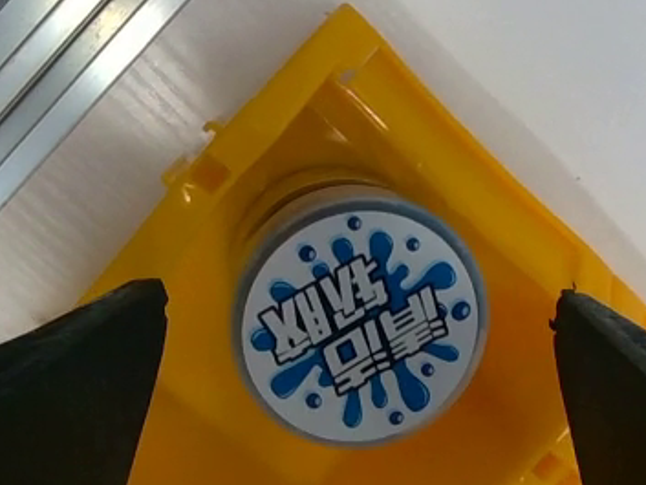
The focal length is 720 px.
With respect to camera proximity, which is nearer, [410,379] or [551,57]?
[410,379]

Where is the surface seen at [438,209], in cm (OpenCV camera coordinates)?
(3.4, -1.0, 20.9)

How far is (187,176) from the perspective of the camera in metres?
0.161

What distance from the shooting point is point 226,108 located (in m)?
0.234

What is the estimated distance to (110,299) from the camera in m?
0.134

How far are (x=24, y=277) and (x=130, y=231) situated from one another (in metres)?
0.036

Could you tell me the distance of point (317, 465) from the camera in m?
0.256

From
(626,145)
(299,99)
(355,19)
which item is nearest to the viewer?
(299,99)

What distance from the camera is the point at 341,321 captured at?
6.92 inches

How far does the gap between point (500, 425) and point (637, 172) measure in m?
0.114

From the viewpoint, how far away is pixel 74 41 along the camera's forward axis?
0.235 meters

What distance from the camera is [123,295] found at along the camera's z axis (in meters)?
0.137

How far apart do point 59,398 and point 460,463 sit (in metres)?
0.128

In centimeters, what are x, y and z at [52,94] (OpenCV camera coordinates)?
(-8.7, -4.8, 23.8)

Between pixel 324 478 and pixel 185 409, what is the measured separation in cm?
5.4

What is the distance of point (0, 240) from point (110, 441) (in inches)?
5.19

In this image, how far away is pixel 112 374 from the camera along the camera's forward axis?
127 mm

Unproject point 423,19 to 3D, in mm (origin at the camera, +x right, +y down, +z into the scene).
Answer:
(33, -74, 234)

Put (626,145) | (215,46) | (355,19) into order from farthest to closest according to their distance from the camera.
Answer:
(626,145) > (215,46) > (355,19)

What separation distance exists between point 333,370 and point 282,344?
0.014m

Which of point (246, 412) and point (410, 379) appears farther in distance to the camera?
point (246, 412)

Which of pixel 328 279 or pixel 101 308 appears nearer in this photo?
pixel 101 308

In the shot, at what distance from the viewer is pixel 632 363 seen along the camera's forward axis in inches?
3.88
